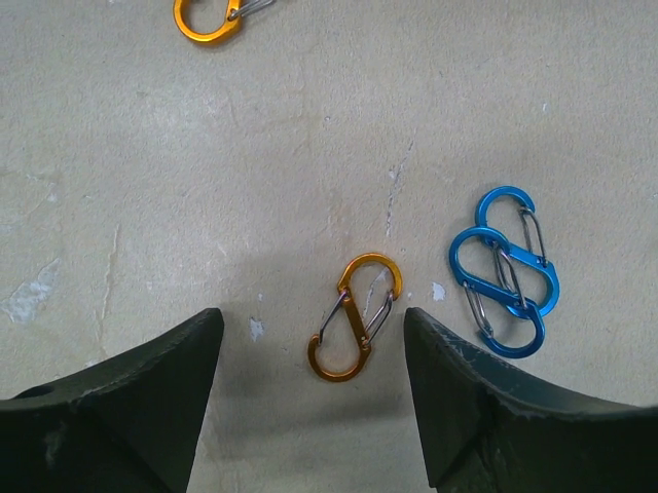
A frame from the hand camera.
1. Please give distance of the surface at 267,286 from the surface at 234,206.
3.2 centimeters.
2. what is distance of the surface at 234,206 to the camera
15.1 centimeters.
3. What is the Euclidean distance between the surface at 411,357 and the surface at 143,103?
13.4 centimeters.
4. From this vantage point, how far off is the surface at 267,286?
15.3 centimeters.
